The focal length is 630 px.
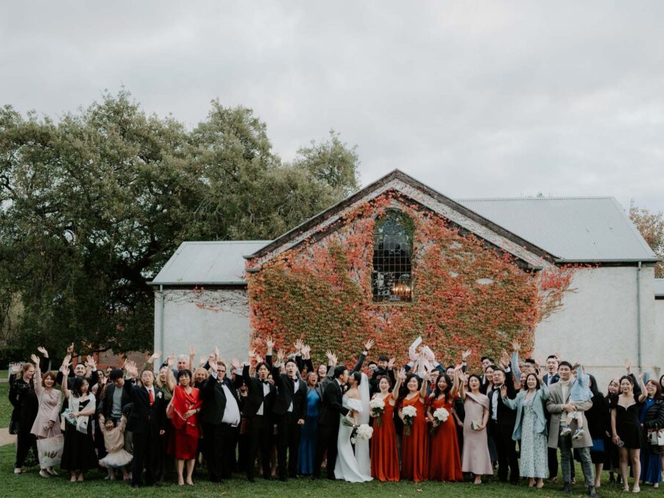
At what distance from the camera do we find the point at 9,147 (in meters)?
31.1

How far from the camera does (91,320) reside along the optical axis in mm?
32110

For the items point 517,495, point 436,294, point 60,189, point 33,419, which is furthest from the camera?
point 60,189

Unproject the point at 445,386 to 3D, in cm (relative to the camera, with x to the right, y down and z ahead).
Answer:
(209, 254, 1160)

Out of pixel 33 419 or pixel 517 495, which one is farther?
pixel 33 419

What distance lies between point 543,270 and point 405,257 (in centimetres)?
464

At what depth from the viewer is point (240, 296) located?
2371 cm

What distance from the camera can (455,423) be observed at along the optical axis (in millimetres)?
11856

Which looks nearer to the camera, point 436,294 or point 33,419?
point 33,419

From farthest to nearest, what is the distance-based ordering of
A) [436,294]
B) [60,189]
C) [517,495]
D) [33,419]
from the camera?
[60,189] > [436,294] > [33,419] > [517,495]

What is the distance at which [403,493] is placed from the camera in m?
10.6

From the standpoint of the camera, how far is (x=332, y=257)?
21.3m

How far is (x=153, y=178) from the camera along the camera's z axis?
3300 centimetres

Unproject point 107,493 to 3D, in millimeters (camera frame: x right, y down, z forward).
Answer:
(-3725, 4067, 10587)

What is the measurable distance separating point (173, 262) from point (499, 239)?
42.5ft

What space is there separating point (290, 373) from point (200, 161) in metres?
23.3

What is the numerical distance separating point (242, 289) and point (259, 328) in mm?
2700

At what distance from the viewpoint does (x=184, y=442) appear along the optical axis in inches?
444

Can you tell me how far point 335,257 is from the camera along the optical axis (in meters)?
21.2

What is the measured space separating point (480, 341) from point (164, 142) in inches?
866

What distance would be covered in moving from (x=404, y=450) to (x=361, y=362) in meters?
2.29

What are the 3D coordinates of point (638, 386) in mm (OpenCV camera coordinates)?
(5687, 2540, 11593)

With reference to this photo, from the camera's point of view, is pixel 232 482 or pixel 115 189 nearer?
pixel 232 482
